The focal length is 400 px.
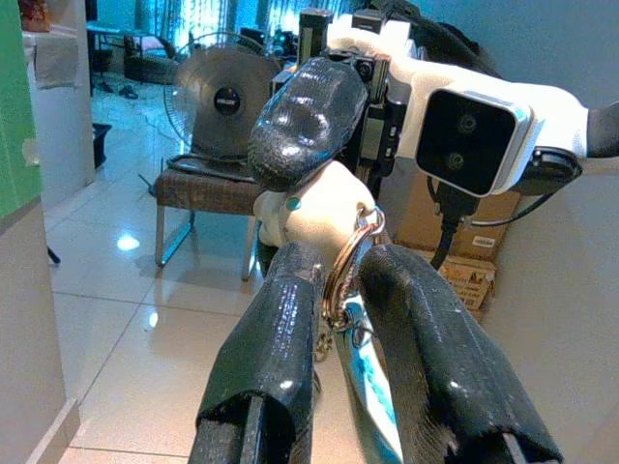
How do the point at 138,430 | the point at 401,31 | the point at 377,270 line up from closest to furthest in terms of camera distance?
the point at 377,270
the point at 401,31
the point at 138,430

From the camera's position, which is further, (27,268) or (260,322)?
(27,268)

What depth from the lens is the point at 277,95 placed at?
12.2 centimetres

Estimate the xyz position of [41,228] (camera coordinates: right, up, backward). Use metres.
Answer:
(-0.498, 0.006, -0.721)

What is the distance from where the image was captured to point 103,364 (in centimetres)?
104.7

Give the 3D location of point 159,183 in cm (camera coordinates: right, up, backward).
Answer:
(-51.1, 16.3, -131.8)

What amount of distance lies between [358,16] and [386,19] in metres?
0.023

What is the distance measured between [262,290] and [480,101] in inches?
5.06

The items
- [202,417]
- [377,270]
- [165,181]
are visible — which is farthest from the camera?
[165,181]

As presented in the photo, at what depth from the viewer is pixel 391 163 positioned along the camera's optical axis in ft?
0.564

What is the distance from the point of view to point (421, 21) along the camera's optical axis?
230 millimetres

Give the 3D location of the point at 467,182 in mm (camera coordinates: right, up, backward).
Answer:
(69, 22, -174)

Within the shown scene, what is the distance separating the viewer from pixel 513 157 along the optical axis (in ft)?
0.536

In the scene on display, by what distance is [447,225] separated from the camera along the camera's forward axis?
0.209 metres

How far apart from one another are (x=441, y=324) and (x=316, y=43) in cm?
13.1

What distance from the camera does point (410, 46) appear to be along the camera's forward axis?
20.7cm

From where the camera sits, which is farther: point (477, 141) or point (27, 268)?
point (27, 268)

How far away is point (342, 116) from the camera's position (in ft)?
0.401

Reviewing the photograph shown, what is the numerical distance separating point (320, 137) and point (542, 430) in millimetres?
83

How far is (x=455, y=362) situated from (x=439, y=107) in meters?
0.136

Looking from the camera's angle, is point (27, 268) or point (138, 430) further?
point (138, 430)

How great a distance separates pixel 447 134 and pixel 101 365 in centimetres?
114.2

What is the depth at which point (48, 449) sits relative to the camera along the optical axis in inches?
32.39
